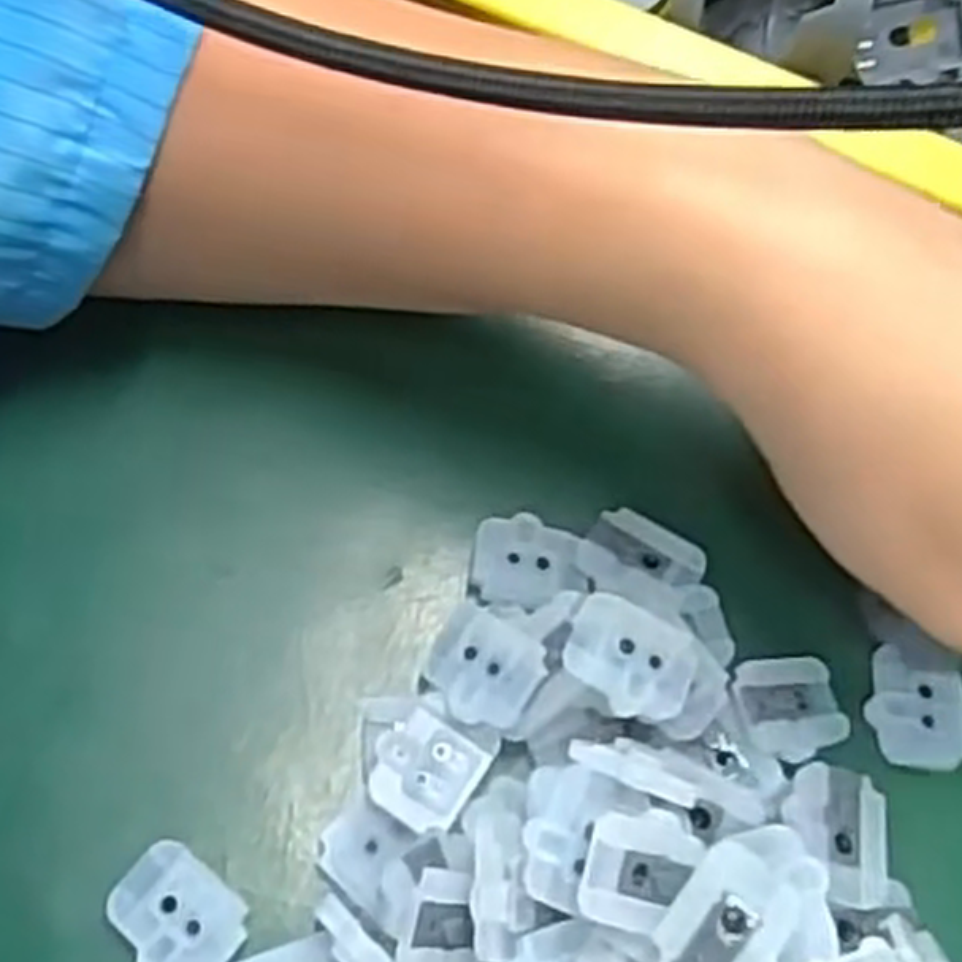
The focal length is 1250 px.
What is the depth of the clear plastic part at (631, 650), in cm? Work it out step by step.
Opposite edges: (567, 633), (691, 691)
Actual span ≈ 2.3 cm
Span in the image = sqrt((691 - 567)^2 + (691 - 633)^2) = 137 px
Distance = focal length * actual span / span in the image = 1250 * 2.3 / 137 = 21.0 cm
